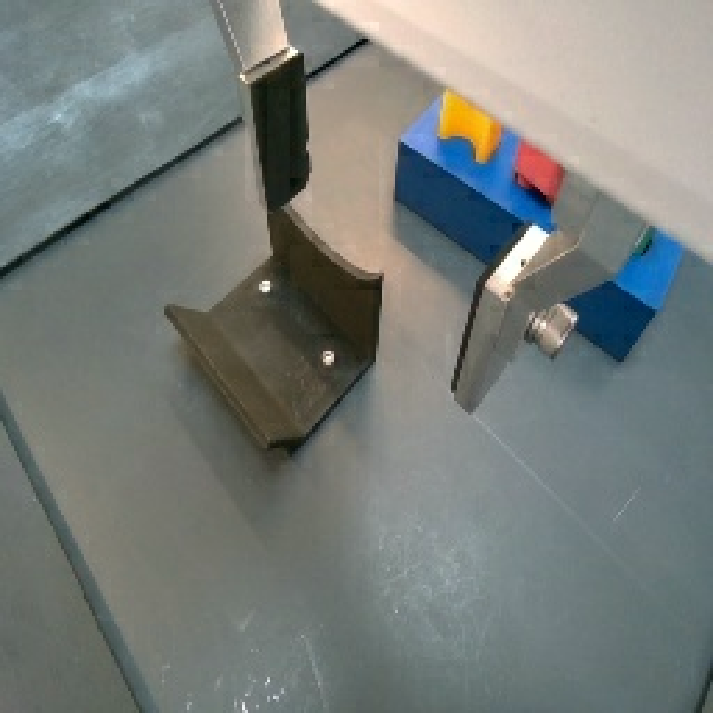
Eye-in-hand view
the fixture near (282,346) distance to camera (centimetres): 34.1
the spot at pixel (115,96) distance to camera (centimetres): 41.5
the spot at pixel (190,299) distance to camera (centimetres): 37.0
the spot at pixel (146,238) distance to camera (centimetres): 40.1
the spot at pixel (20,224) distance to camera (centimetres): 38.1
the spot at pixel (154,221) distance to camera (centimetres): 41.1
